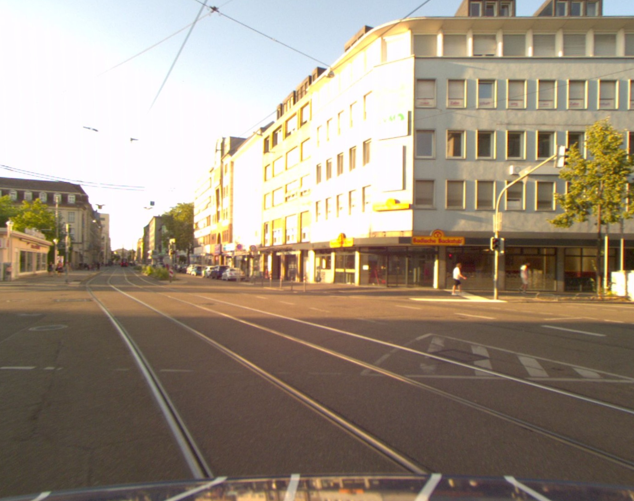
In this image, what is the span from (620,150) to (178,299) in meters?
22.1

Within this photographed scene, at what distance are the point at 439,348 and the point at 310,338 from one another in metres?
2.69

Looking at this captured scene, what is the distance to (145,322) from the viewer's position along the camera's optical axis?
11.3m

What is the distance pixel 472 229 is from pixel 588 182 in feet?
20.2

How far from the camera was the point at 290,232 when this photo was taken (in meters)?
36.1

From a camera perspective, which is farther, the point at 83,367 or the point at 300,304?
the point at 300,304

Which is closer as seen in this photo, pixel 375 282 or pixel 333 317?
pixel 333 317

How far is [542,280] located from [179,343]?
23859 mm

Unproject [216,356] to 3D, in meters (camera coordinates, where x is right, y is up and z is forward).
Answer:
(-1.82, -1.91, 7.32)

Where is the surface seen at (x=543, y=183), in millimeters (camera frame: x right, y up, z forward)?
(13571, 3973, 26075)

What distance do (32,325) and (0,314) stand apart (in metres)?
2.85

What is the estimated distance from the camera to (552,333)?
1090 centimetres

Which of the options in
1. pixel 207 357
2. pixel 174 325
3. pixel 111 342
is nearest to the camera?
pixel 207 357

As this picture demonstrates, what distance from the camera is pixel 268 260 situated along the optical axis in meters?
46.9

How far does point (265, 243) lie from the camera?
46.8 meters

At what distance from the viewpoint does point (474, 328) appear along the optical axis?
447 inches

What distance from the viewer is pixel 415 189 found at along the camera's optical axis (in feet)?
84.2

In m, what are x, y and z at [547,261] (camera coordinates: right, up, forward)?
(16.33, -0.83, 30.66)

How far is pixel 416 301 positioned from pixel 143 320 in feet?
44.1

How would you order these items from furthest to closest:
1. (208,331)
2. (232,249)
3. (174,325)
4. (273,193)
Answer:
(232,249) → (273,193) → (174,325) → (208,331)

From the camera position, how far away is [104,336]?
889 centimetres

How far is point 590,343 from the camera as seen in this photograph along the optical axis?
32.1ft

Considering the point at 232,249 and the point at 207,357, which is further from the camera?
the point at 232,249
